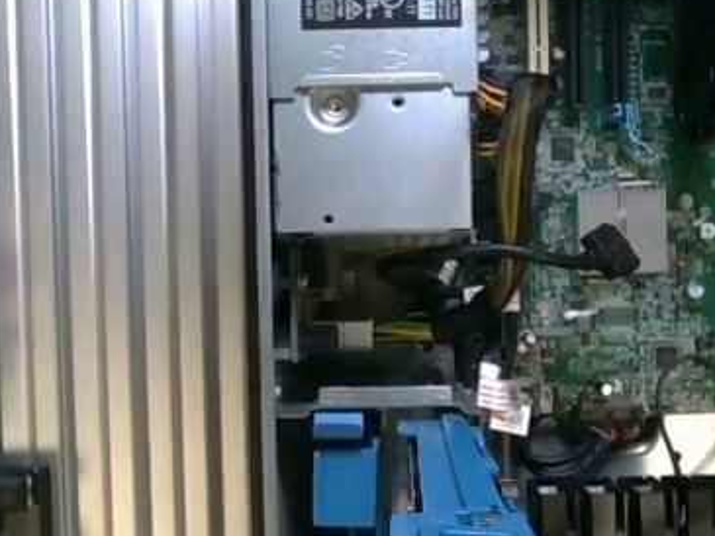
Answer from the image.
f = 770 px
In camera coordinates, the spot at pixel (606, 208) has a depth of 380 mm.
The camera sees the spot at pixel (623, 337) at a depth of 386 mm.
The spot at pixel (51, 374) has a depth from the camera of 427 mm.
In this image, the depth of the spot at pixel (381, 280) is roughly 394 mm.
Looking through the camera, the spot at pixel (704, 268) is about 385 mm away.
